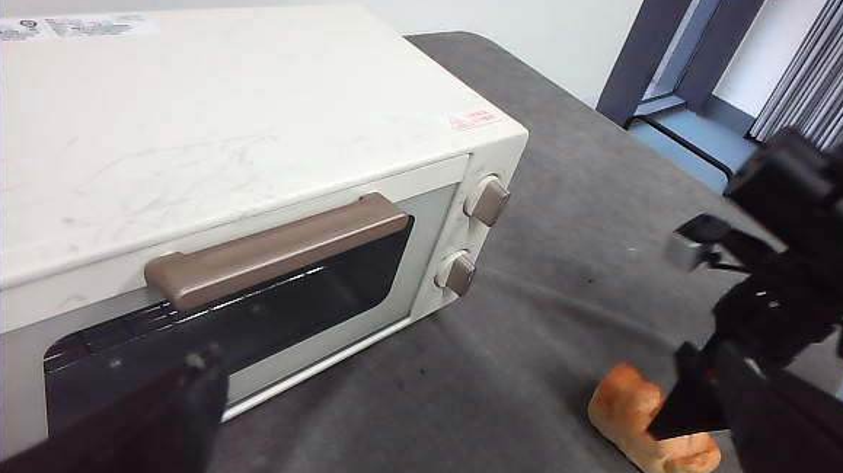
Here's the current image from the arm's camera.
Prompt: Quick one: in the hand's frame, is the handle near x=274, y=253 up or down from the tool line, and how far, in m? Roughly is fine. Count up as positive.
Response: -0.06

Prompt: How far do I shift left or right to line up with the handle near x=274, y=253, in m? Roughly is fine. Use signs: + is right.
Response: -0.10

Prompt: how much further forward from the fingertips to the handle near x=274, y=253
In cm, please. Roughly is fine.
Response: 18

